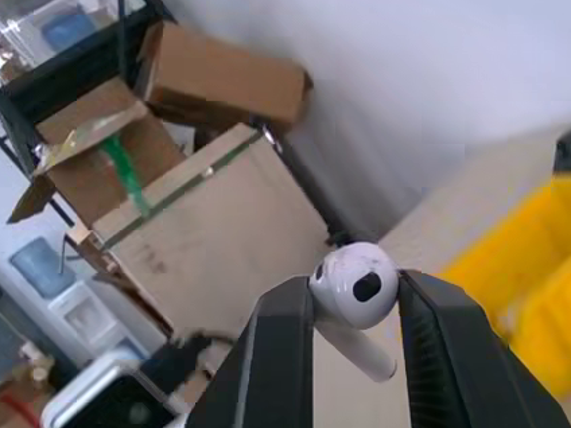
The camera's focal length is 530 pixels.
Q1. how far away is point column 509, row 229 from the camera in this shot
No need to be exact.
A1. Close to 0.45 m.

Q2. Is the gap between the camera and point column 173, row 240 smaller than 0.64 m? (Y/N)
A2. N

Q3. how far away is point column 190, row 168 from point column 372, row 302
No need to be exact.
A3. I'd say 1.01 m.

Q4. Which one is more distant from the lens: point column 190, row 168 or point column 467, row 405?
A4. Point column 190, row 168, I'd say.

